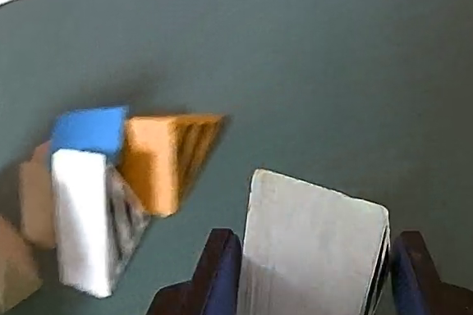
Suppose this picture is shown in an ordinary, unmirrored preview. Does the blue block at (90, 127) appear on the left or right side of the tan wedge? Right.
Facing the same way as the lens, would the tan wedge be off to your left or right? Left.
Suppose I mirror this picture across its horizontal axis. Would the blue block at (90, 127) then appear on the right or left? Left.
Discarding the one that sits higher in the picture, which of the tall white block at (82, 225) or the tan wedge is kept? The tan wedge.
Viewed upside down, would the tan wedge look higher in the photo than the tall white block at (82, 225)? Yes.
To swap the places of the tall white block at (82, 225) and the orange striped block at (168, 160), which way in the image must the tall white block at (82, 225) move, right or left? Right.
